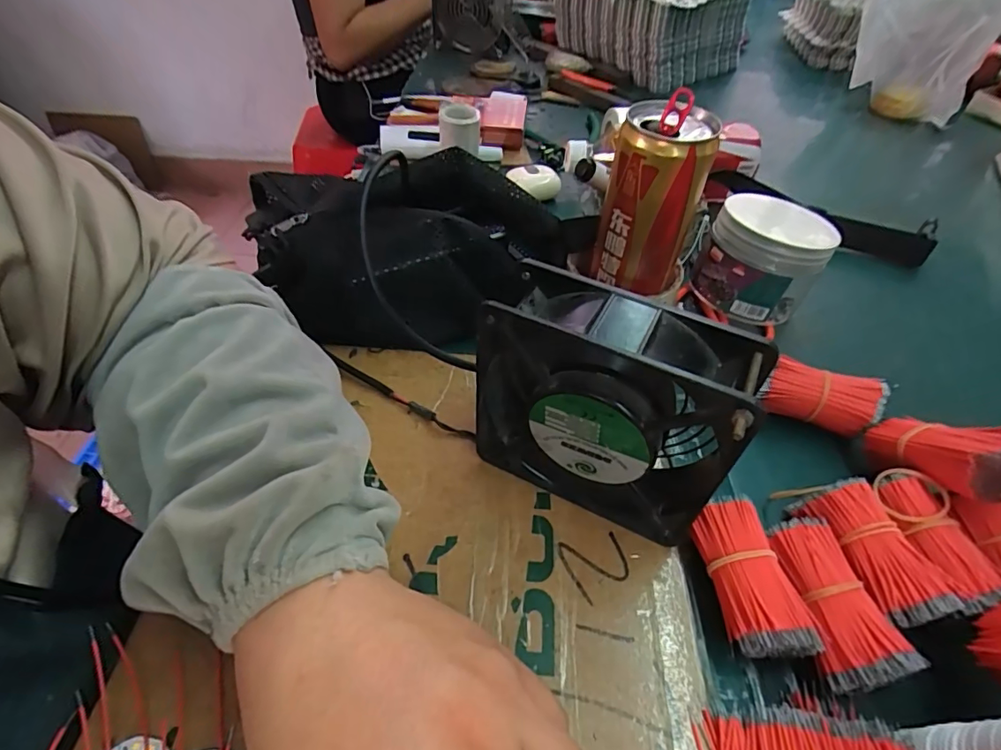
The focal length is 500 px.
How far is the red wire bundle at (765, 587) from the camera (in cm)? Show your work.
Edges: (709, 503), (787, 657)
Real size ≈ 8.3 cm
Size in pixels = √((787 − 709)² + (657 − 503)²) = 173 px
Distance from the camera = focal length × real size / size in pixels = 500 × 8.3 / 173 = 24.0 cm
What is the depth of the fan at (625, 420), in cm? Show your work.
Edges: (477, 337), (758, 432)
Real size ≈ 14.6 cm
Size in pixels = √((758 − 477)² + (432 − 337)²) = 297 px
Distance from the camera = focal length × real size / size in pixels = 500 × 14.6 / 297 = 24.6 cm
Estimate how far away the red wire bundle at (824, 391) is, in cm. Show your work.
Edges: (764, 385), (882, 415)
Real size ≈ 7.7 cm
Size in pixels = √((882 − 764)² + (415 − 385)²) = 122 px
Distance from the camera = focal length × real size / size in pixels = 500 × 7.7 / 122 = 31.6 cm
